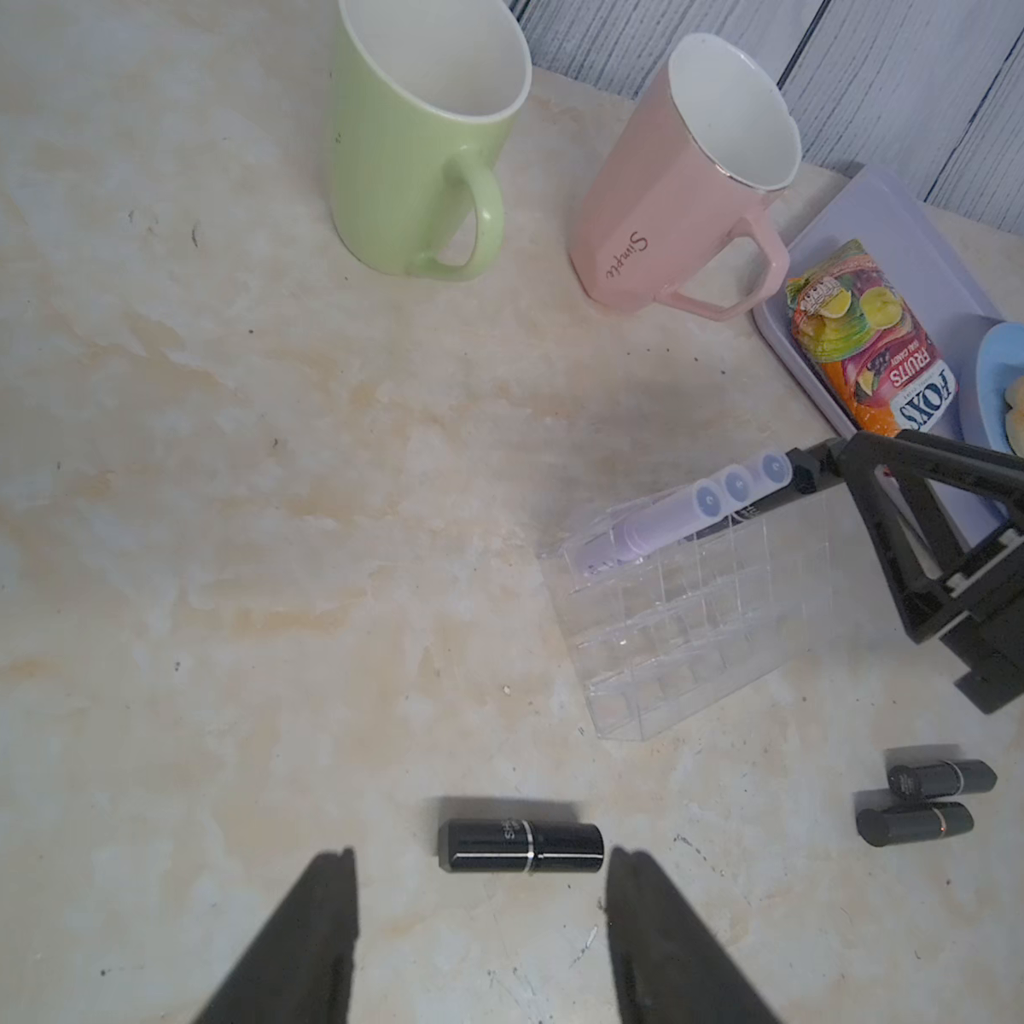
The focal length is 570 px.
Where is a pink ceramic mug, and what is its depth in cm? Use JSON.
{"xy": [705, 154], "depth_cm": 25.8}
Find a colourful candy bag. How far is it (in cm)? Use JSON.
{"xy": [858, 332], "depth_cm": 39.2}
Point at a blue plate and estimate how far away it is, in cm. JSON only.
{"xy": [1018, 350], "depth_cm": 49.5}
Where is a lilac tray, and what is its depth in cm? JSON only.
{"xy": [875, 215], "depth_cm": 49.5}
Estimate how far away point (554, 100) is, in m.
0.397
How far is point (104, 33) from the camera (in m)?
0.287
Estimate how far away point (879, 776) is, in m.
0.354
